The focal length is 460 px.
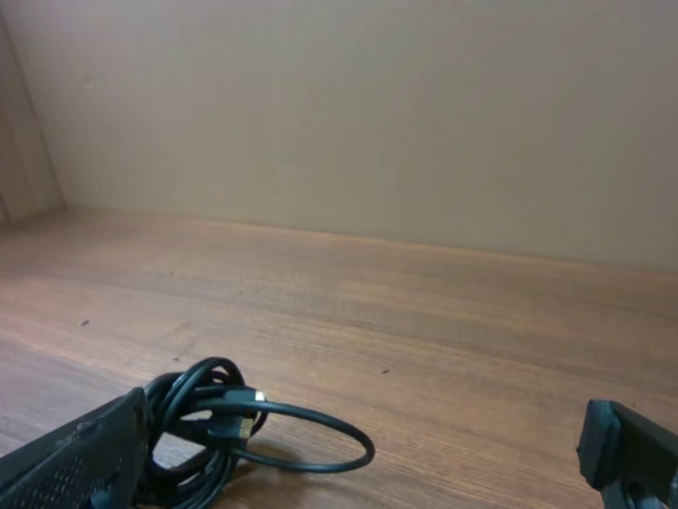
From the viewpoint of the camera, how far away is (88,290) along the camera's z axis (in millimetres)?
616

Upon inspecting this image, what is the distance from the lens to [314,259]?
64.4 centimetres

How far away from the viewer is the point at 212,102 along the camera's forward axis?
0.743 metres

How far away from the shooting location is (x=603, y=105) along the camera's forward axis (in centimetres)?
49.4

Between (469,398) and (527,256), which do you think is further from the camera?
(527,256)

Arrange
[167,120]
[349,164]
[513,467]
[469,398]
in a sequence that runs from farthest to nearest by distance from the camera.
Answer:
[167,120] → [349,164] → [469,398] → [513,467]

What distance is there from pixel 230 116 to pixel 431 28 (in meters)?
0.344

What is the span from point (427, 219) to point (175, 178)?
0.471 metres

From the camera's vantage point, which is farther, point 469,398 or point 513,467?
point 469,398

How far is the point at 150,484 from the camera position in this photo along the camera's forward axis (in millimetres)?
288

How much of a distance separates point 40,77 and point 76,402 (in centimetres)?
75.5

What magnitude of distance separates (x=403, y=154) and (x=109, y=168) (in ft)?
1.989

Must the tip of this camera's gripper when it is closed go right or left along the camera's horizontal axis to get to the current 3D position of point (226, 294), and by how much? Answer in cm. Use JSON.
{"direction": "left", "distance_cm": 14.2}

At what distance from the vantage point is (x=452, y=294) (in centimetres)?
51.8

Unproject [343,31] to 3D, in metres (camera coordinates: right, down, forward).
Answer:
(0.007, -0.292, 0.600)

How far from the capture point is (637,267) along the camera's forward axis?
534 millimetres

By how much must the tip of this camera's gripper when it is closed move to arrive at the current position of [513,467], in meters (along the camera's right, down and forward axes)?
(0.112, 0.110, 0.208)

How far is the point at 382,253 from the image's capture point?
25.15 inches

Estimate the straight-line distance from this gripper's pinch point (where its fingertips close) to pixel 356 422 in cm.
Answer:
27.9

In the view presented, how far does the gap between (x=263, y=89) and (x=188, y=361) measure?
422 millimetres

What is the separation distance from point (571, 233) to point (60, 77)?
0.920m

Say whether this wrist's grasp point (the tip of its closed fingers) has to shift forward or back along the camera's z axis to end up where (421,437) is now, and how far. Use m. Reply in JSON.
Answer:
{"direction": "forward", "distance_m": 0.240}

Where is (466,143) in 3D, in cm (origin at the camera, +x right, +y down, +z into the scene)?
(16.6, -14.3, 58.1)

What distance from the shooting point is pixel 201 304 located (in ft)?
1.810

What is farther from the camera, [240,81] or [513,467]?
[240,81]

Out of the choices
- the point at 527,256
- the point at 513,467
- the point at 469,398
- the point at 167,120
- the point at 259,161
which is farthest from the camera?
the point at 167,120

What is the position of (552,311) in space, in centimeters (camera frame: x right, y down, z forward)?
(22.6, 6.0, 46.7)
